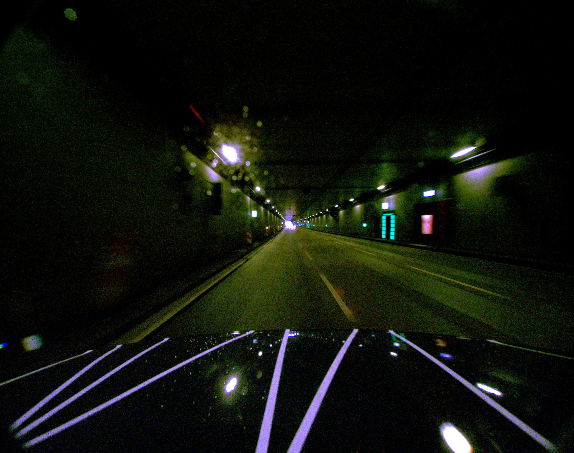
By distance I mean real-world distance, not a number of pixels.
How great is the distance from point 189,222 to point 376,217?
18573mm

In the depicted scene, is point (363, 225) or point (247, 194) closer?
point (247, 194)

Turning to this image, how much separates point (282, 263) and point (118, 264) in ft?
21.5

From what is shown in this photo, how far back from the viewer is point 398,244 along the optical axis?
46.9 ft

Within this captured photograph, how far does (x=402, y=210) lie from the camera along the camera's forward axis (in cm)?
1607

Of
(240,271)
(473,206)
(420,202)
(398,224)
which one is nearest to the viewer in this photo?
(240,271)

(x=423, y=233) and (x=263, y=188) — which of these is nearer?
(x=423, y=233)

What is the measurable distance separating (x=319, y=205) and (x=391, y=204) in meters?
19.1

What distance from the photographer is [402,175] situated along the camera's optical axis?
14.5m

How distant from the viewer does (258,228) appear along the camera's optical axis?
2265 centimetres

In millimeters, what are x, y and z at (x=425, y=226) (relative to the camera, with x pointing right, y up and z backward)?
(8743, 120, -12831)

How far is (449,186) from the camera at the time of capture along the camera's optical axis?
11.1m

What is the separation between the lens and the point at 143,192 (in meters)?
4.85

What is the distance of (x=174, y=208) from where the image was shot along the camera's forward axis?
20.1 ft

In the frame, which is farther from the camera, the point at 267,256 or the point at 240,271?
the point at 267,256

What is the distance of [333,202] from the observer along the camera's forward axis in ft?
107

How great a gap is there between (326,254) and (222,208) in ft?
20.1

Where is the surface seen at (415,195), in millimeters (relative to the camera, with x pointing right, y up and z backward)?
(9113, 2404, -14403)

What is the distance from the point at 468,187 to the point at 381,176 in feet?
17.5

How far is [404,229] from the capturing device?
15892 mm

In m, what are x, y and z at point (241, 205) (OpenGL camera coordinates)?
(-3.41, 1.71, -14.74)

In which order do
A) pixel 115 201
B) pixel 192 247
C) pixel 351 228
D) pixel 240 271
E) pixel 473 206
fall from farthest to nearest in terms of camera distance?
pixel 351 228, pixel 473 206, pixel 240 271, pixel 192 247, pixel 115 201

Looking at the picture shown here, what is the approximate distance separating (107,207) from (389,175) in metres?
15.4
